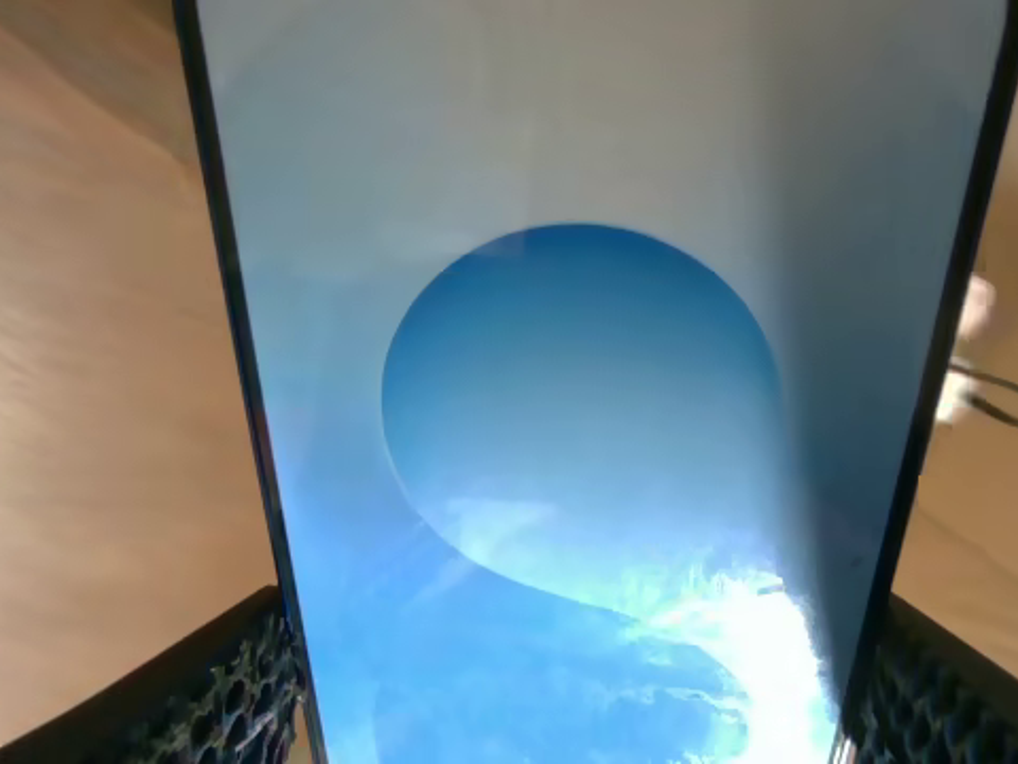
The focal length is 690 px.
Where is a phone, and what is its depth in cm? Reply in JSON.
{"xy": [601, 215], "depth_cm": 6.8}
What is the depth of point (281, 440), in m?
0.078
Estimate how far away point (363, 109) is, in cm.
6.5
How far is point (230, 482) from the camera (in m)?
0.182
